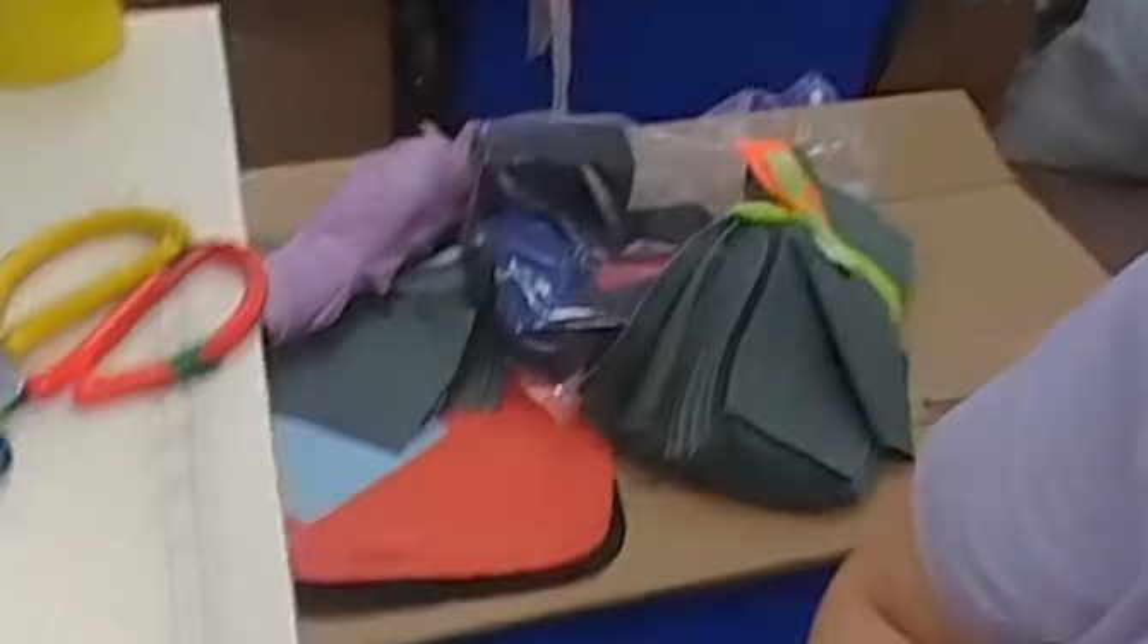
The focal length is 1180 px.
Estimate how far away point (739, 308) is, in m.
0.757
